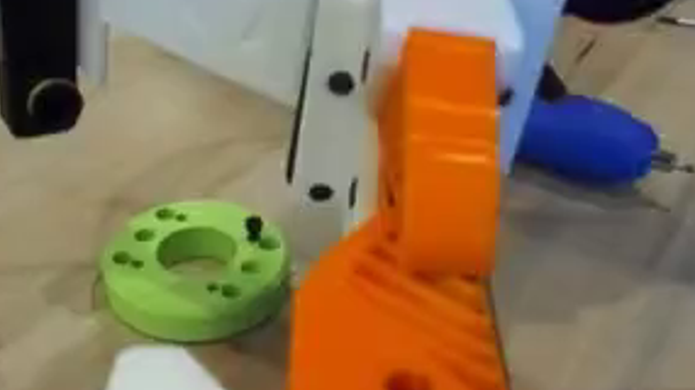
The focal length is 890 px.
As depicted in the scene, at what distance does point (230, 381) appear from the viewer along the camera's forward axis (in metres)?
0.381

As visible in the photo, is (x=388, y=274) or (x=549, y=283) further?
(x=549, y=283)

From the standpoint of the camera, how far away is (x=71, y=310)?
0.414m

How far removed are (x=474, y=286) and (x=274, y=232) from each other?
0.874 feet

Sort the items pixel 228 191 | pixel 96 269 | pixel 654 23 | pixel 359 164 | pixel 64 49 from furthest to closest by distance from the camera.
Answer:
pixel 654 23
pixel 228 191
pixel 96 269
pixel 64 49
pixel 359 164

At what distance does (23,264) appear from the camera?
0.439 metres

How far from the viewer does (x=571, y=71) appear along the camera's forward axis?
2.139ft

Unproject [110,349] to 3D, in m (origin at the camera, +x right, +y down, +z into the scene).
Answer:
(-0.106, 0.069, 0.394)

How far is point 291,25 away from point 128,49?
0.393 meters

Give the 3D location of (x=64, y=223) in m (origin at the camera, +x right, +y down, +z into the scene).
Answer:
(-0.149, 0.015, 0.469)

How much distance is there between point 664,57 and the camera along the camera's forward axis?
680mm

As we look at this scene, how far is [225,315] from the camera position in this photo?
15.48 inches

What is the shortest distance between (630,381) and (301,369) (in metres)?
0.283

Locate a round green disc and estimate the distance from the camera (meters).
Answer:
[196,266], 0.442 meters

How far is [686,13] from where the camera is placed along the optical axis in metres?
0.754

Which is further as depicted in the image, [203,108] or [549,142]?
[203,108]

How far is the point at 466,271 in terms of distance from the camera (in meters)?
0.176

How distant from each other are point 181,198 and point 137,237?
0.209 ft
